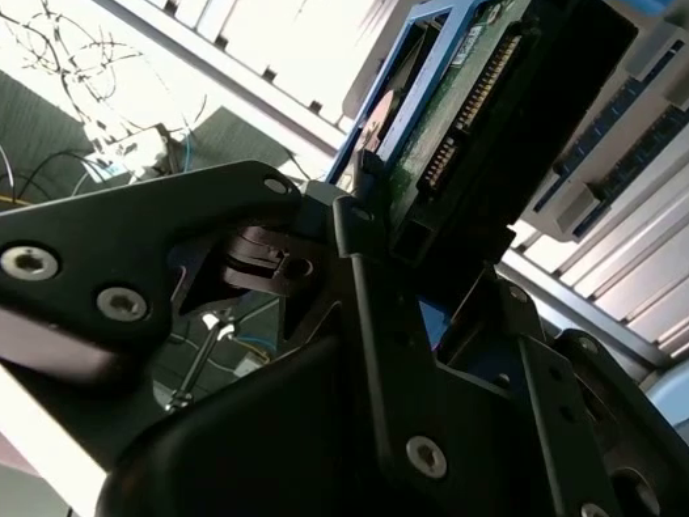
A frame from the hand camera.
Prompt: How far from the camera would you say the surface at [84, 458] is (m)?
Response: Roughly 0.065 m.

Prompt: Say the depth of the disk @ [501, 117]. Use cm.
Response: Roughly 11.7 cm.

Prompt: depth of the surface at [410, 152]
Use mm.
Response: Roughly 145 mm.

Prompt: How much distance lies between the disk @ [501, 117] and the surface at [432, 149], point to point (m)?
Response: Roughly 0.018 m.

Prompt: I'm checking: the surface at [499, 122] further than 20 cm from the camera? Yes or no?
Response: No.

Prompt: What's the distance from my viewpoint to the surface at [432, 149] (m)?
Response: Roughly 0.126 m.

